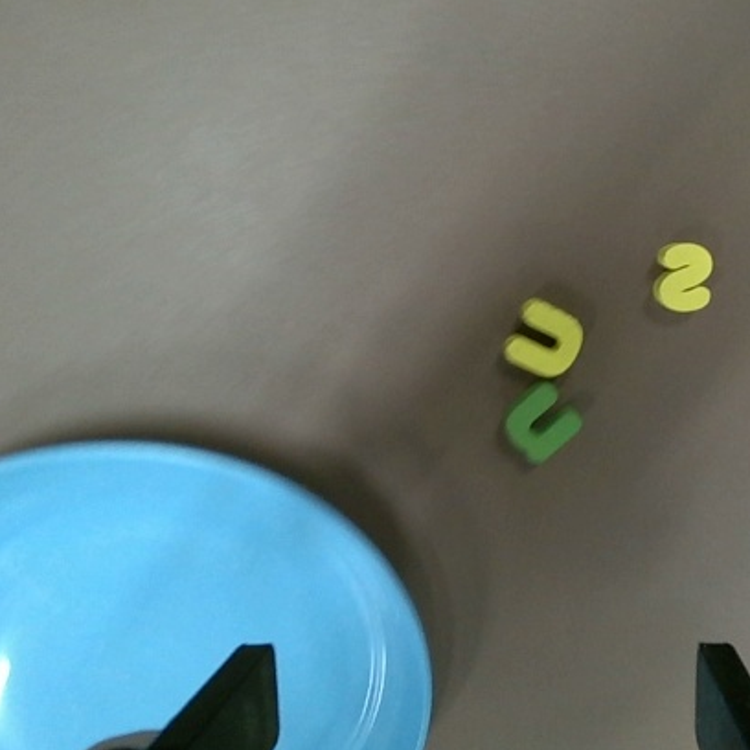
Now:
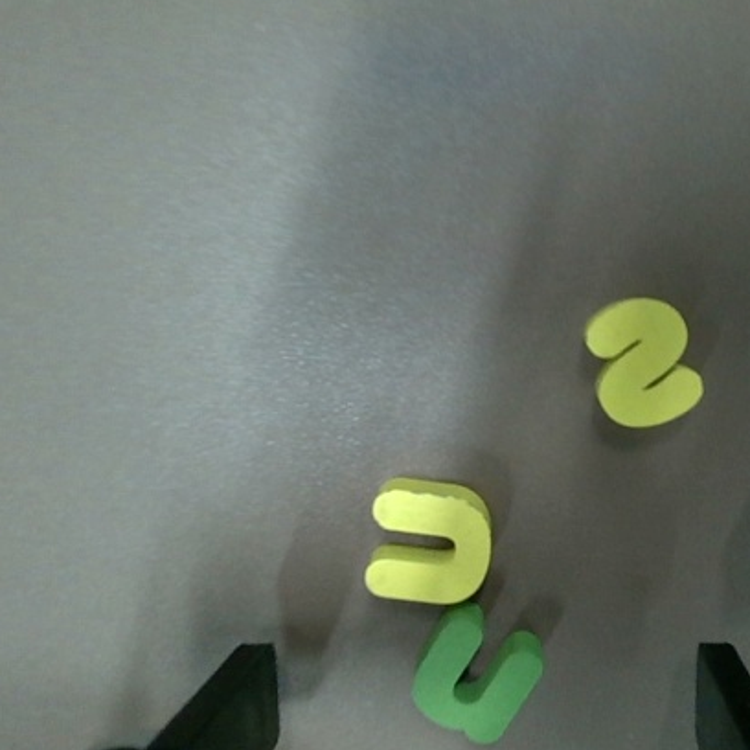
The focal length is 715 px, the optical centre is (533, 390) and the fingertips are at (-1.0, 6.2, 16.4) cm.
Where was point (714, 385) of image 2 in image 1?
[716, 299]
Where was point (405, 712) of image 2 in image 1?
[493, 435]
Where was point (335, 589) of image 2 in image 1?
[477, 350]
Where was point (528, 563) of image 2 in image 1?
[586, 369]
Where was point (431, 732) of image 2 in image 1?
[503, 451]
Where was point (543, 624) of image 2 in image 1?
[582, 405]
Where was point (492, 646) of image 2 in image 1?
[556, 408]
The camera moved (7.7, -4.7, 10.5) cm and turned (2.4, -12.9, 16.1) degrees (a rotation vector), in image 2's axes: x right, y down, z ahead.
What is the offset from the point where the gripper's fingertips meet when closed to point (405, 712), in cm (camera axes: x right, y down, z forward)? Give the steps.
In image 1: (493, 435)
Lens distortion: small
With the camera's turn undone = (493, 435) rotated by (-2.4, 12.9, -16.1) degrees = (672, 452)
Shift in x = 672 − 405 = 267 px
Pixels from centre = 672 − 533 = 139 px
Depth = (focal length × move right − pixels from centre × move ahead) ÷ shift = (715 × 7.7 − 139 × 10.5) ÷ 267 = (5505.5 − 1459.5) ÷ 267 = 4046 ÷ 267 = 15.2 cm
Right of the camera = (x − centre x) × depth ÷ focal length = (405 − 533) × 15.2 ÷ 715 = -2.7 cm
Down from the camera = (y − centre y) × depth ÷ focal length = (712 − 390) × 15.2 ÷ 715 = 6.8 cm
From the fingertips = (right, down, depth) − fingertips = (-2.7, 6.8, 15.2) − (-1.0, 6.2, 16.4) = (-1.7, 0.6, -1.2) cm
Between the fingers? yes
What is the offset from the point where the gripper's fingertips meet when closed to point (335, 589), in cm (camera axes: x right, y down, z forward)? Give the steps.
In image 1: (477, 350)
Lens distortion: small
With the camera's turn undone = (477, 350) rotated by (-2.4, 12.9, -16.1) degrees = (632, 374)
Shift in x = 632 − 335 = 297 px
Pixels from centre = 632 − 533 = 99 px
Depth = (focal length × move right − pixels from centre × move ahead) ÷ shift = (715 × 7.7 − 99 × 10.5) ÷ 297 = (5505.5 − 1039.5) ÷ 297 = 4466 ÷ 297 = 15.0 cm
Right of the camera = (x − centre x) × depth ÷ focal length = (335 − 533) × 15.0 ÷ 715 = -4.2 cm
Down from the camera = (y − centre y) × depth ÷ focal length = (589 − 390) × 15.0 ÷ 715 = 4.2 cm
From the fingertips = (right, down, depth) − fingertips = (-4.2, 4.2, 15.0) − (-1.0, 6.2, 16.4) = (-3.2, -2.0, -1.4) cm
Between the fingers? no
